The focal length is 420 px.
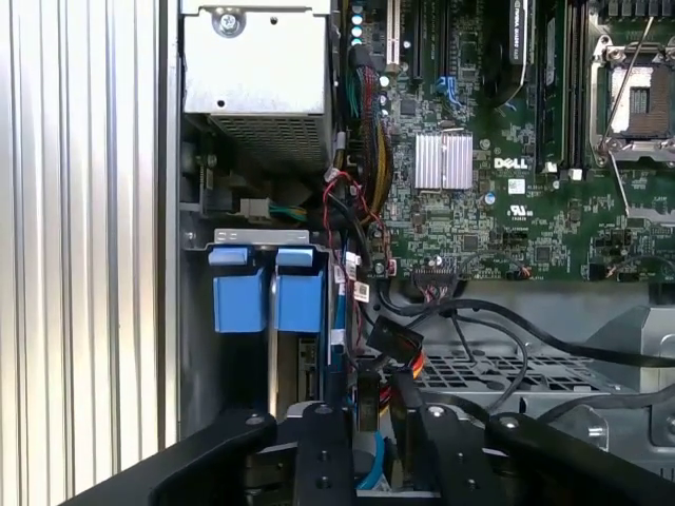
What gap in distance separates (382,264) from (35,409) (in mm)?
311

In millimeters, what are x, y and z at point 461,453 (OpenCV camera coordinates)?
(25, 39, 83)

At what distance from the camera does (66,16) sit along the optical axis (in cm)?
33.7

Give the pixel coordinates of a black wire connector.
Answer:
(368,405)

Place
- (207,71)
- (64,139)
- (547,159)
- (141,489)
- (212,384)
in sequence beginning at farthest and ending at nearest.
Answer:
1. (64,139)
2. (547,159)
3. (212,384)
4. (207,71)
5. (141,489)

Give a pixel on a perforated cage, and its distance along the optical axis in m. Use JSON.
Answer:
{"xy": [475, 369], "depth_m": 0.302}

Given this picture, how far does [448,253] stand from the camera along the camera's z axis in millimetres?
330

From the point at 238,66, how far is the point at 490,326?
0.880 ft

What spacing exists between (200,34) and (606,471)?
204mm

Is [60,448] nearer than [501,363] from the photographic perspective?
No

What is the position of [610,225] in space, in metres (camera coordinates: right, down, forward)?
(0.219, -0.027, 0.332)

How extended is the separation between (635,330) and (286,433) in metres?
0.254

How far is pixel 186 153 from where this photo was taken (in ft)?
0.632

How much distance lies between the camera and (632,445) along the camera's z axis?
0.832 feet

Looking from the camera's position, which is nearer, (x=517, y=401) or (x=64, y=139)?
(x=517, y=401)

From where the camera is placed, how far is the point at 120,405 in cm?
34.4

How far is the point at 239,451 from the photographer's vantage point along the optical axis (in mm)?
89

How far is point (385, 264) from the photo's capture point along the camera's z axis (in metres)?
0.329

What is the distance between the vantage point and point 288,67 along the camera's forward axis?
0.598 feet
